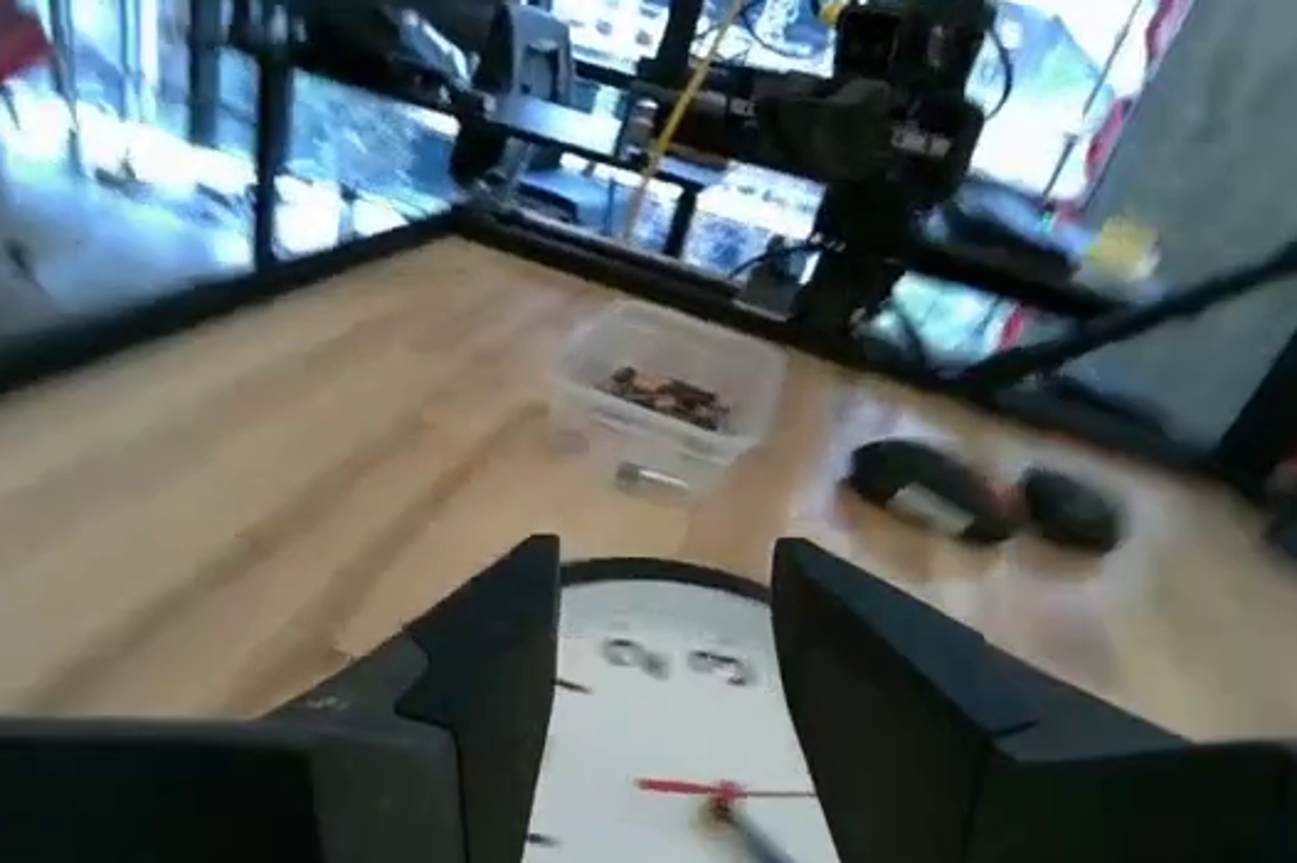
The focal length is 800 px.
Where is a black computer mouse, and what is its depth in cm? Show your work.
Position in the image: (911, 477)
Opposite edges: (853, 451), (1016, 527)
Span in the image = √((1016 − 853)² + (527 − 451)²) = 180 px
Actual span ≈ 9.8 cm
Distance = focal length × actual span / span in the image = 800 × 9.8 / 180 = 43.6 cm
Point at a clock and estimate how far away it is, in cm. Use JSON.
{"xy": [669, 728], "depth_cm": 28.2}
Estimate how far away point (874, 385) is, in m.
0.627
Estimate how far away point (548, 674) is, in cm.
6.7
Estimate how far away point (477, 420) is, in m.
0.425
